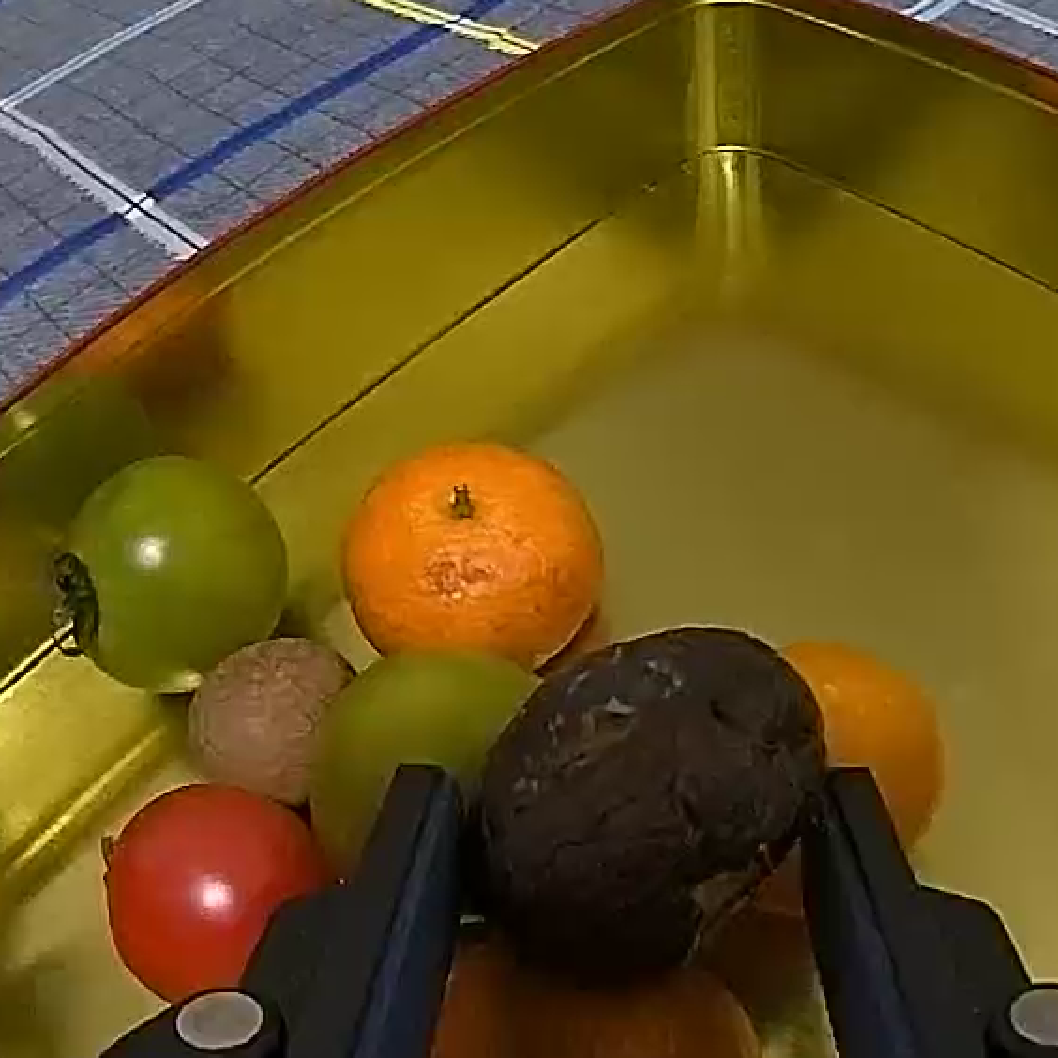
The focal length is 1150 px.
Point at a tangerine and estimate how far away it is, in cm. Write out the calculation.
Location: (473, 554)
Opposite edges: (343, 536), (602, 564)
Apparent span = sqrt((602 - 343)^2 + (564 - 536)^2) = 261 px
Physical span: about 3.8 cm
Distance = focal length * physical span / apparent span = 1150 * 3.8 / 261 = 16.7 cm
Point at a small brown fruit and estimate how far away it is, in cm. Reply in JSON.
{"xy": [267, 717], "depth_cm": 14.9}
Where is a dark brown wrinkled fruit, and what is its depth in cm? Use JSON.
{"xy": [648, 798], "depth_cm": 10.1}
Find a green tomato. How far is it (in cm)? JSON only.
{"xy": [173, 573], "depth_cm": 15.5}
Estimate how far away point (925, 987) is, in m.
0.080
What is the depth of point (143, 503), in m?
0.158
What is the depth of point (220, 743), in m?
0.149
